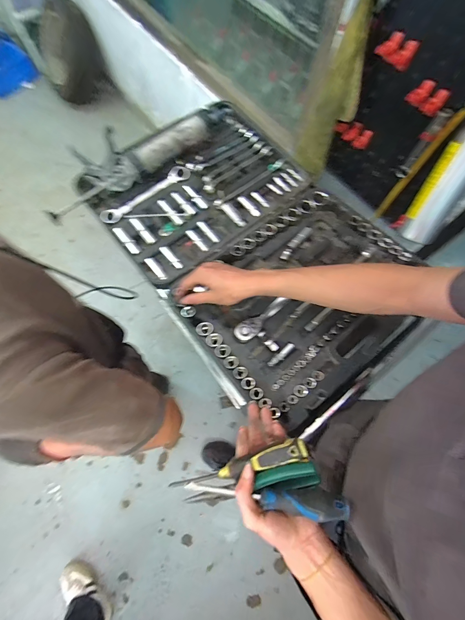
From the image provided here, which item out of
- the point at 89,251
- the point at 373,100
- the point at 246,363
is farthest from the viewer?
the point at 89,251

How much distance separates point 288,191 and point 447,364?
1.697 ft

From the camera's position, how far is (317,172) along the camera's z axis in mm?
908

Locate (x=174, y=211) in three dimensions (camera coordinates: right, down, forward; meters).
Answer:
(-0.137, -0.231, 0.641)

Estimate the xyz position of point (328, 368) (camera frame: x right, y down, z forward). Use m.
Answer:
(0.180, 0.110, 0.511)

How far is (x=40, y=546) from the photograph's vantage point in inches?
49.27

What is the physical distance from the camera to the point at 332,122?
0.759 m

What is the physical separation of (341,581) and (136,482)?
4.323ft

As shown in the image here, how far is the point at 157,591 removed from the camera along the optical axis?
123.5cm

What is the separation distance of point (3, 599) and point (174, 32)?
268.9cm

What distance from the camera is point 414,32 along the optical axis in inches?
23.87

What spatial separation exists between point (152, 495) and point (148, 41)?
2.386 meters

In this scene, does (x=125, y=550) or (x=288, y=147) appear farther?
(x=125, y=550)

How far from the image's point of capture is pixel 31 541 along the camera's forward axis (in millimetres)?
1255

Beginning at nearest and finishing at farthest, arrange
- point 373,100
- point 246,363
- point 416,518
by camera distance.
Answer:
point 416,518 → point 246,363 → point 373,100

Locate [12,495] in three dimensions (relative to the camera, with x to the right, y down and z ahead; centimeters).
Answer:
(-106.5, 90.1, 131.9)

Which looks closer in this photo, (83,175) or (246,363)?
(246,363)

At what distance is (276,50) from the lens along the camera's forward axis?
3.669 ft

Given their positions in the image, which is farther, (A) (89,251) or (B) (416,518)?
(A) (89,251)

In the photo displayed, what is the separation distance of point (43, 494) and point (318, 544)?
1.560 m

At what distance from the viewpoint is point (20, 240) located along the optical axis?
1882mm

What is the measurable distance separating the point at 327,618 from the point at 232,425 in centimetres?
119.5

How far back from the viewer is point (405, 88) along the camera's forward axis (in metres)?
0.619
